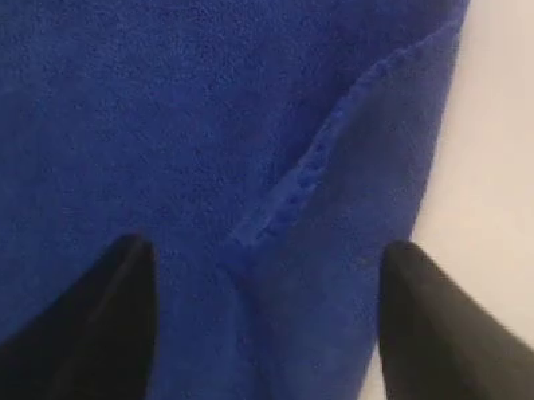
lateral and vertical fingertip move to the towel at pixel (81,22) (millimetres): 55 left, then 28 up
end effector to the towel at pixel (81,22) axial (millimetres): 99
